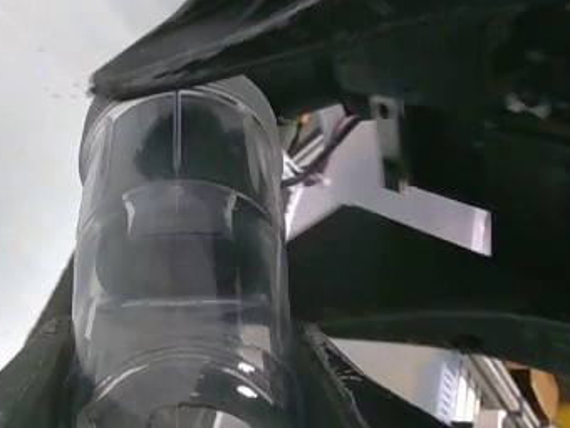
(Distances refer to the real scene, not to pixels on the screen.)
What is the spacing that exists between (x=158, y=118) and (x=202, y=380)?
0.067 m

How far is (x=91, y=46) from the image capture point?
0.413m

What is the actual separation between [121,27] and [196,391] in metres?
0.383

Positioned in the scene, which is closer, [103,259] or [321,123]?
[103,259]

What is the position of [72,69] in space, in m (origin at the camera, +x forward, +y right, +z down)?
(0.397, -0.132, -0.090)

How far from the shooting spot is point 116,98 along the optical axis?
160 mm

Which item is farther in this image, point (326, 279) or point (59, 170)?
point (59, 170)

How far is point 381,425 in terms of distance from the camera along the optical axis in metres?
0.089

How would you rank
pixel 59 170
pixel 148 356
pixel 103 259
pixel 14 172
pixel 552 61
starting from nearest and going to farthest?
pixel 148 356
pixel 103 259
pixel 552 61
pixel 14 172
pixel 59 170

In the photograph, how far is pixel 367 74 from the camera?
19.7cm

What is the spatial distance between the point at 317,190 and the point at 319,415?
1.694 ft

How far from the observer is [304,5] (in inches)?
5.42

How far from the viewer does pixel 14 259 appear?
337 millimetres

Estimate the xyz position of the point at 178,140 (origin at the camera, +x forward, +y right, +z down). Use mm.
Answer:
(144, -24, -16)

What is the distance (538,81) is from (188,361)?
0.369 ft

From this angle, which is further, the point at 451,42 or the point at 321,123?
the point at 321,123

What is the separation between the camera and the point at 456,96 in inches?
7.08

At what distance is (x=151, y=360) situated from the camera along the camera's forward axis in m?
0.108

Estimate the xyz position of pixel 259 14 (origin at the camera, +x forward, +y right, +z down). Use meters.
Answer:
(0.145, -0.006, -0.043)

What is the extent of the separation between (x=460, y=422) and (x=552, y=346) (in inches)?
27.23

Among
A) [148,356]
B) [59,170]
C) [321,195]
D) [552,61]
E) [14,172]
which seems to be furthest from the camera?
[321,195]

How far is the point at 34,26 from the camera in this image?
377 millimetres

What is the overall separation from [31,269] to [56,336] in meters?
0.238
